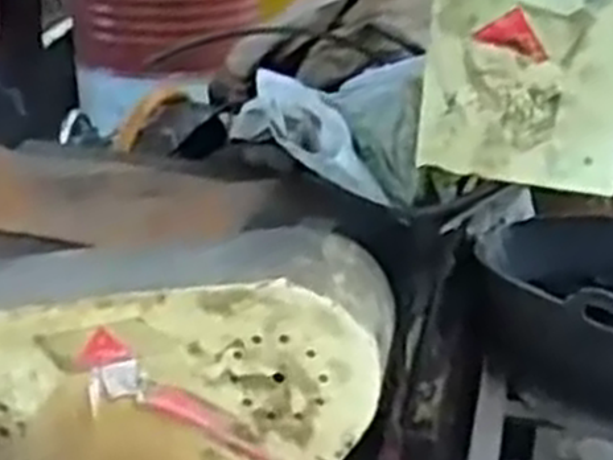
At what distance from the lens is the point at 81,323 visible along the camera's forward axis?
1148 mm

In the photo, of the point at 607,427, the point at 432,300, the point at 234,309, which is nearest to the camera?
the point at 234,309

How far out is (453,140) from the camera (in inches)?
40.63

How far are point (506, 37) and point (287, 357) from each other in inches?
15.87

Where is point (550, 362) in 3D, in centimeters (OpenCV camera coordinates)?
(33.0, 18.0, 139.4)

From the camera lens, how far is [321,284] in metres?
1.104

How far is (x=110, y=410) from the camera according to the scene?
118.0 centimetres

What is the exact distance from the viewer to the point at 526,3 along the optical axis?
3.174 feet

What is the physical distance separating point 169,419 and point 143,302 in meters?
0.142

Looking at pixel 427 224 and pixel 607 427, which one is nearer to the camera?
pixel 427 224

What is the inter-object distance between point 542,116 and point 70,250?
63.0 cm

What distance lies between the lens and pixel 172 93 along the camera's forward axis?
6.900 feet

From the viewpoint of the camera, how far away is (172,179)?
1.486 m

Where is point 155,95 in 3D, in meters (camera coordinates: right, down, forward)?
(-0.295, -0.263, 2.103)

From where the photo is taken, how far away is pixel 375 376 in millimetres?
1107

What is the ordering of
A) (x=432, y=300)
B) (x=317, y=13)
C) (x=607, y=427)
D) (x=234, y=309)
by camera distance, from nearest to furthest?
(x=234, y=309)
(x=432, y=300)
(x=607, y=427)
(x=317, y=13)

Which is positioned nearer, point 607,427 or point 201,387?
point 201,387

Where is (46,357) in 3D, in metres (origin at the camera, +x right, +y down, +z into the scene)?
(-0.287, 0.142, 1.186)

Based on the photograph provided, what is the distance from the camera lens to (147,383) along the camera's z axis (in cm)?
116.5

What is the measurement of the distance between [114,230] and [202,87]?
77.1cm

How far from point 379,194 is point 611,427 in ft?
1.692

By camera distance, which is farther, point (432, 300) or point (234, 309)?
point (432, 300)

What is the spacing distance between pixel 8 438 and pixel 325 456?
38.0cm
